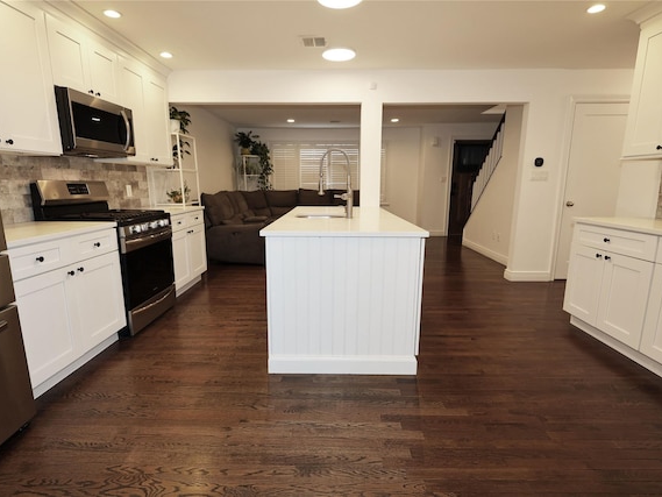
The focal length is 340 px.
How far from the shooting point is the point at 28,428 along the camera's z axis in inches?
64.8

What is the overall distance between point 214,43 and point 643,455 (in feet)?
13.1

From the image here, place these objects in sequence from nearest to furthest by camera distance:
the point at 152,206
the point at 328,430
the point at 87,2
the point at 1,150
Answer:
the point at 328,430, the point at 1,150, the point at 87,2, the point at 152,206

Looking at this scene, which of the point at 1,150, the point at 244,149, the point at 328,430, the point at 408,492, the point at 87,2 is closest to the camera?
the point at 408,492

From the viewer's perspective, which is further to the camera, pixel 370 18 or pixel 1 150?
pixel 370 18

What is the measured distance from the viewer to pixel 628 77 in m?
3.70

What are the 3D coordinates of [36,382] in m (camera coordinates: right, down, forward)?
(-1.52, 0.69, 1.77)

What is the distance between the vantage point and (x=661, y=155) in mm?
2469

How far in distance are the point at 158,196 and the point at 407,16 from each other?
128 inches

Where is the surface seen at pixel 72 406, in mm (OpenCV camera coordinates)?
(-1366, 837, 1810)

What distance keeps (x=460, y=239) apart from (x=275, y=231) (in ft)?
19.9

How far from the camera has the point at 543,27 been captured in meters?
2.71

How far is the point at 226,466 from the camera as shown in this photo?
1.44 metres

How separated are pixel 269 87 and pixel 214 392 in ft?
10.7

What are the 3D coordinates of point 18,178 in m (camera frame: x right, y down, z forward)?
(-2.10, -0.47, 2.29)

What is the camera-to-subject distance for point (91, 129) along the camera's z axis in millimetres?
2505

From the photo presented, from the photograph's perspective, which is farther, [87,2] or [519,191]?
[519,191]

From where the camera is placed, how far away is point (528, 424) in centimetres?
169

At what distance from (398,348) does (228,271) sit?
3.07 m

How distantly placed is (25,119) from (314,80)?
268 cm

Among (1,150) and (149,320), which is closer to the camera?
(1,150)

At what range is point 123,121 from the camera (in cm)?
284

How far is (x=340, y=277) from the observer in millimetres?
2027
